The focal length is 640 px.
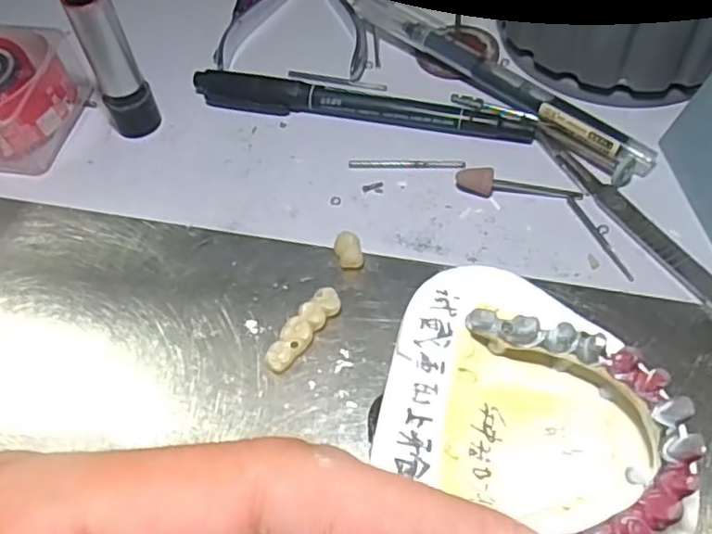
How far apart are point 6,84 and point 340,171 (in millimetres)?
132

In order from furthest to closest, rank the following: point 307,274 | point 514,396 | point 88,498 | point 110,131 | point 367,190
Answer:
point 110,131 → point 367,190 → point 307,274 → point 514,396 → point 88,498

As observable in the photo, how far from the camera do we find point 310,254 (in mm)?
227

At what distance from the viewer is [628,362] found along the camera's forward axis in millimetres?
134

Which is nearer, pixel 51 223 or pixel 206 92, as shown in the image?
pixel 51 223

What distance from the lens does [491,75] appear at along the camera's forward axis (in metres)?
0.259

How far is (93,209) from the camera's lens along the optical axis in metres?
0.242

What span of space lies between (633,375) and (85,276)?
0.178 metres

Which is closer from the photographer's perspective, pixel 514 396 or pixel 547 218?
pixel 514 396

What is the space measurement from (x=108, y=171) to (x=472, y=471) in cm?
19.2

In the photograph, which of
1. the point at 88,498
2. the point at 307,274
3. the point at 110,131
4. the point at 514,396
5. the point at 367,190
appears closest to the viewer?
the point at 88,498

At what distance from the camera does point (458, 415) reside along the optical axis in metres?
0.138

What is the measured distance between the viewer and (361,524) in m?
0.082

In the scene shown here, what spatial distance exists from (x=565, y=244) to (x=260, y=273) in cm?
10.6

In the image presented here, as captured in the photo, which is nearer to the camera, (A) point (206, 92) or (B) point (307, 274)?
(B) point (307, 274)

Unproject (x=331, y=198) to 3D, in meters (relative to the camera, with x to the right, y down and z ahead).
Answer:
(-0.009, -0.025, 0.241)

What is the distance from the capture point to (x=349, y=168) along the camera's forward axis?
0.248 meters

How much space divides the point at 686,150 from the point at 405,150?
0.332 feet

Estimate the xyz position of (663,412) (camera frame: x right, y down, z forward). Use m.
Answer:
(0.061, 0.029, 0.129)

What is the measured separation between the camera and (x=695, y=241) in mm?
219

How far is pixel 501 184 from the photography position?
23.9 cm

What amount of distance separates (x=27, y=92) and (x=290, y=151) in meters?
0.101

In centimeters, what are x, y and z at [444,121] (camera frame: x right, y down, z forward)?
(3.5, -5.7, 25.2)
